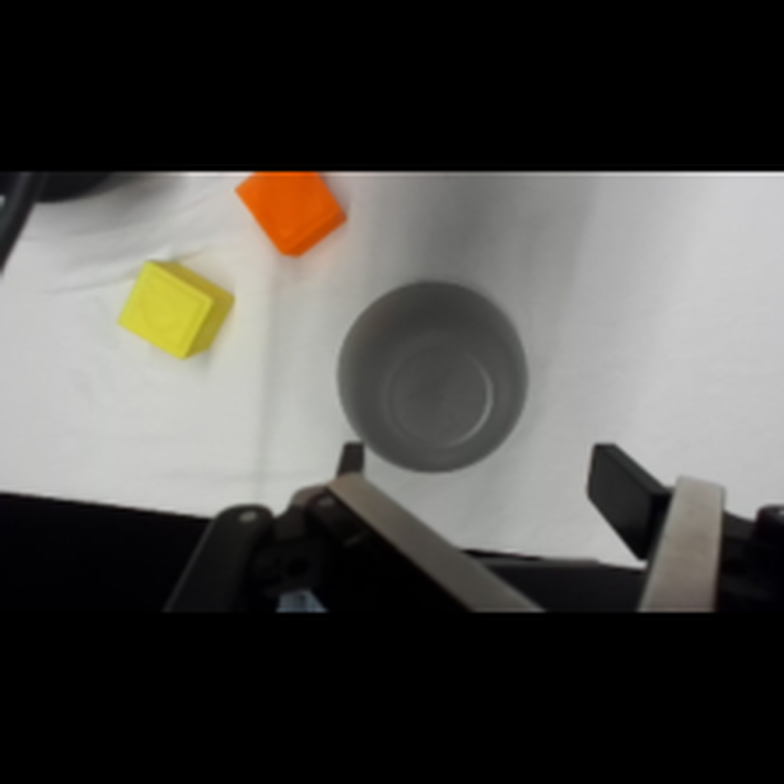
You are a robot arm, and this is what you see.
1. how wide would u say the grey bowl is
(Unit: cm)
15.9 centimeters
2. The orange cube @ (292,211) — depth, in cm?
30.4 centimeters
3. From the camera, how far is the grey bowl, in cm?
33.7 centimeters
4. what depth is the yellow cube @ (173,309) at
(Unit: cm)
32.1 centimeters
